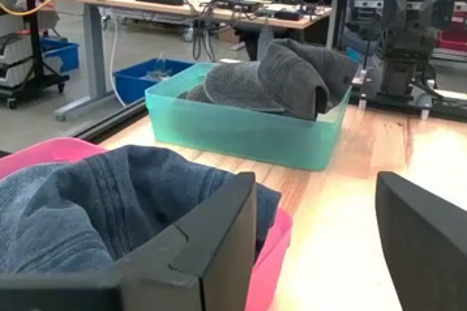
Q: For the gripper to line up with the blue hat at (81, 214), what vertical move in the gripper frame is needed? Use a full sentence.
A: Viewed through the wrist-mounted camera, the blue hat at (81, 214) is displaced vertically from the gripper's boresight by 0.067 metres down.
Q: Ignoring left-right and up-down, how far ahead of the fingers along the gripper's pointing direction is the blue hat at (81, 214)? Use a full sentence.
A: For the fingertips to be even with the blue hat at (81, 214), the arm must advance 0.094 metres.
Q: For alignment with the blue hat at (81, 214), what lateral step should the arm take? Use a full sentence.
A: The lateral offset of the blue hat at (81, 214) from the gripper fingertips is 0.115 metres left.
